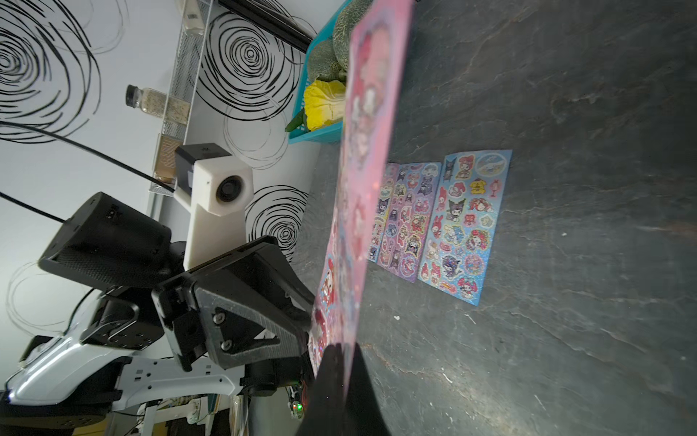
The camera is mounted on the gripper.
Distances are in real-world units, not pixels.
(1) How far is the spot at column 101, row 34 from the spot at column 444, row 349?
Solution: Going straight from the spot at column 101, row 34 to the spot at column 444, row 349 covers 88.6 cm.
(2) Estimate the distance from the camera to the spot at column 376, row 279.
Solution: The depth of the spot at column 376, row 279 is 42.6 cm.
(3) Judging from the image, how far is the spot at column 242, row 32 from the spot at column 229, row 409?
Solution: The estimated distance from the spot at column 229, row 409 to the spot at column 242, row 32 is 139.5 cm.
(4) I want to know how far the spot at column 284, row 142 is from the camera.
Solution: Along the camera's viewing axis, the spot at column 284, row 142 is 77.4 cm out.
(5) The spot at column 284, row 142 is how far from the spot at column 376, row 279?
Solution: Straight-line distance, the spot at column 376, row 279 to the spot at column 284, row 142: 53.2 cm.
